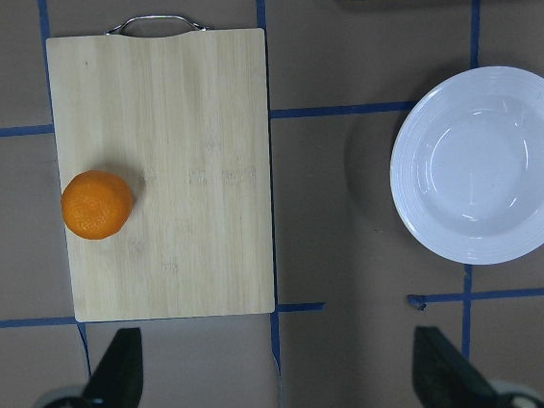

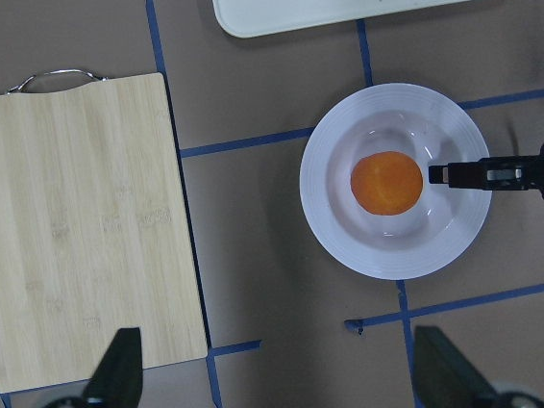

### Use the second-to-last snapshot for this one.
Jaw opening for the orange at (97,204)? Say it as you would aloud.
Three inches

